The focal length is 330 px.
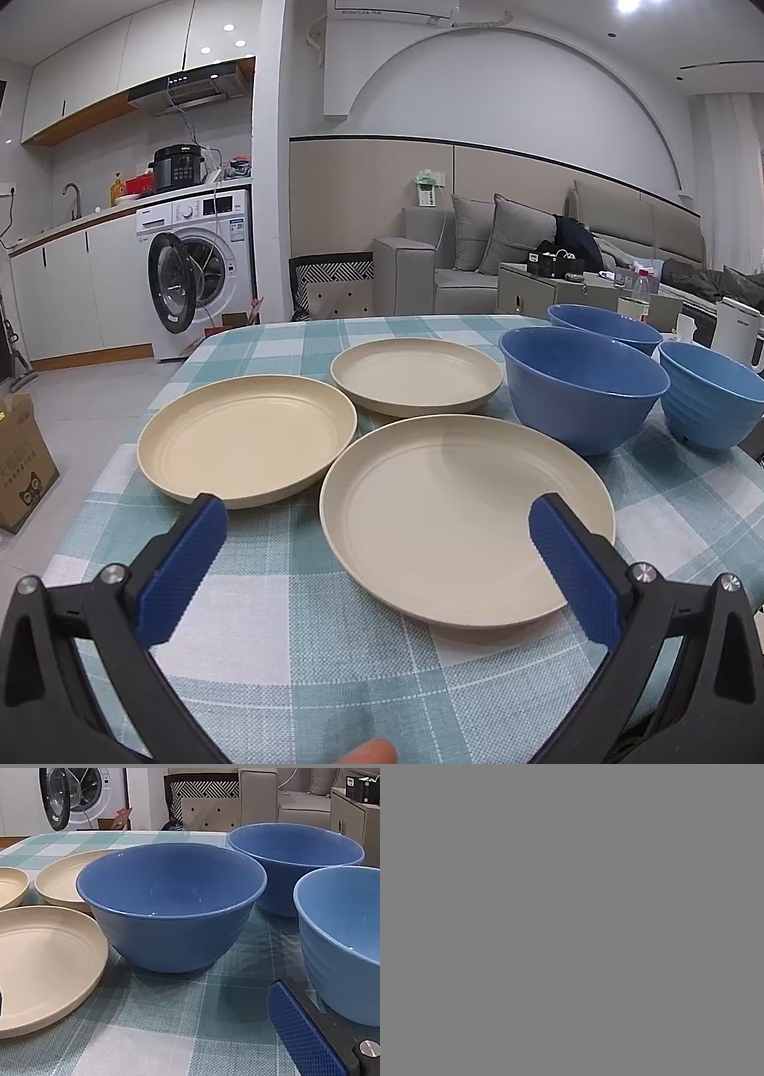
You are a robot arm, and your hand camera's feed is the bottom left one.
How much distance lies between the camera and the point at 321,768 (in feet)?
5.575

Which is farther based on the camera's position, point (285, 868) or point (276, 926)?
point (276, 926)

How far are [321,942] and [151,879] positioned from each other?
210 millimetres

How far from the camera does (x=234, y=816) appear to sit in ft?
7.378

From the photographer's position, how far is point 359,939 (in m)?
0.291

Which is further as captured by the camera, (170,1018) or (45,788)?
(45,788)

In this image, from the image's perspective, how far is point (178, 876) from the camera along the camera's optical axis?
14.09 inches

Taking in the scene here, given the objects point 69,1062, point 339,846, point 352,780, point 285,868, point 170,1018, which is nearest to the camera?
point 69,1062

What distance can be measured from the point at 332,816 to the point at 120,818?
1.058m

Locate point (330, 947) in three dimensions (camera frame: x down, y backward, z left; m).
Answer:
(0.017, -0.190, -0.089)

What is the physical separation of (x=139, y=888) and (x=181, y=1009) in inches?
5.72

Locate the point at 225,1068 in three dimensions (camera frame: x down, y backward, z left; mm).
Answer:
(101, -208, -28)

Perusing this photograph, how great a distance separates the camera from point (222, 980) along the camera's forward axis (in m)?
0.288

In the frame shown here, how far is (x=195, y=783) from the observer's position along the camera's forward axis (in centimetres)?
216.1

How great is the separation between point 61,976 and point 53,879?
0.231 m

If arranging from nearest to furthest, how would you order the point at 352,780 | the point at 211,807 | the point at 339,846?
the point at 339,846
the point at 352,780
the point at 211,807

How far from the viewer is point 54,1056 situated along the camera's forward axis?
0.678 ft

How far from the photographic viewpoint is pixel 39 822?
2007 mm

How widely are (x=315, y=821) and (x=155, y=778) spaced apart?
1.026 metres

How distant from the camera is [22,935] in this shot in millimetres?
329

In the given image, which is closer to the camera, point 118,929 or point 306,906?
point 118,929

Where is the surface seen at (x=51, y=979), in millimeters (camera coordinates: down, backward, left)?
(55, -273, 124)

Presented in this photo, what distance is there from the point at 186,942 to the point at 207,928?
19 millimetres
